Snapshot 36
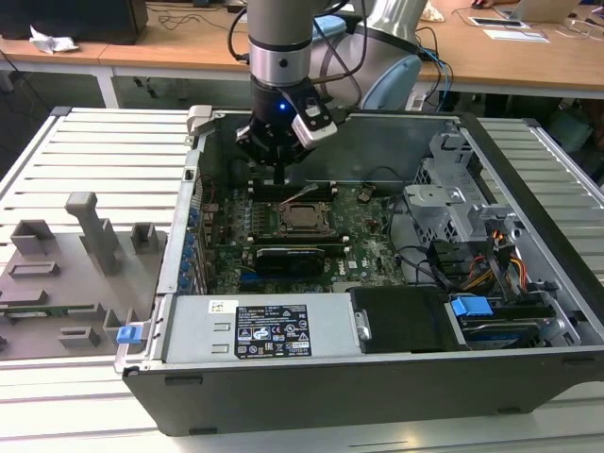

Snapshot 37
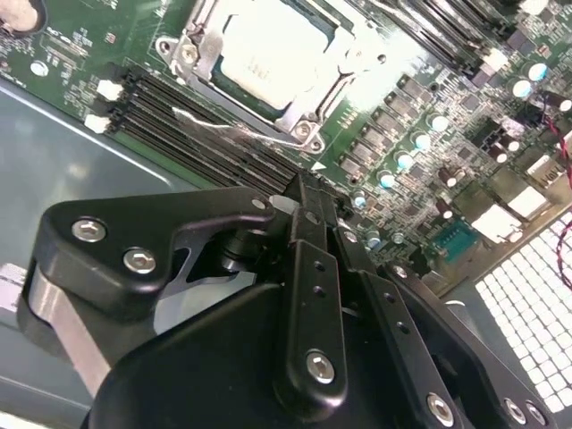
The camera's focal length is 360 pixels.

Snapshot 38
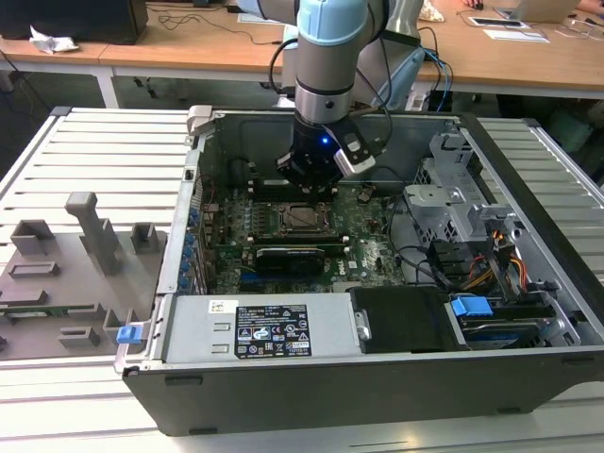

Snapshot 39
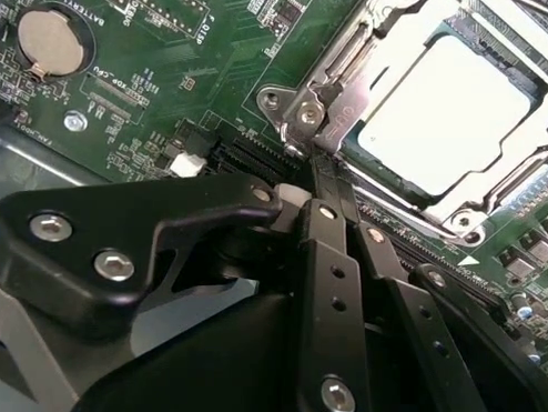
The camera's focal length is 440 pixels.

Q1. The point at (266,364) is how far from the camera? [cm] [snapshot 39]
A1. Depth: 7.2 centimeters.

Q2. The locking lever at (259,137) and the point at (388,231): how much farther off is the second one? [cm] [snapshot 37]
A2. Close to 3.1 centimeters.

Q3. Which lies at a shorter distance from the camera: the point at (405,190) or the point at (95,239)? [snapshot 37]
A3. The point at (95,239) is closer.

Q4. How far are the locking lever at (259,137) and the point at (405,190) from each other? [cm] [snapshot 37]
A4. Somewhere around 9.3 centimeters.

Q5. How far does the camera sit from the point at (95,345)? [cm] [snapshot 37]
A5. I'd estimate 6.2 centimeters.

